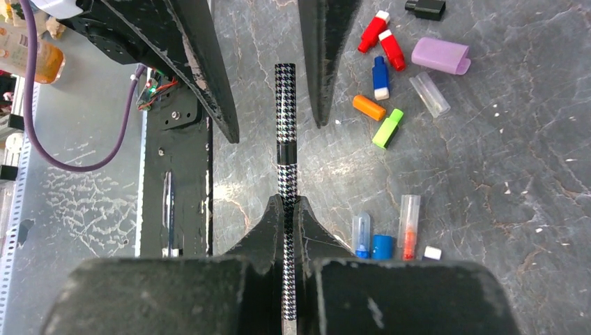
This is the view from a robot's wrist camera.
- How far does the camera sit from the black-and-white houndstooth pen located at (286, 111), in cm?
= 13.9
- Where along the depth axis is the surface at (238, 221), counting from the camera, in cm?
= 33.0
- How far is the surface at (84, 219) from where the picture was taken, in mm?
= 461
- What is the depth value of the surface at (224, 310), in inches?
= 1.2
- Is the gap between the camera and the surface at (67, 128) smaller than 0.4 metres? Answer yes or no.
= No.
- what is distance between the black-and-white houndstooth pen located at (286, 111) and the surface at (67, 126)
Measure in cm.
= 57.0
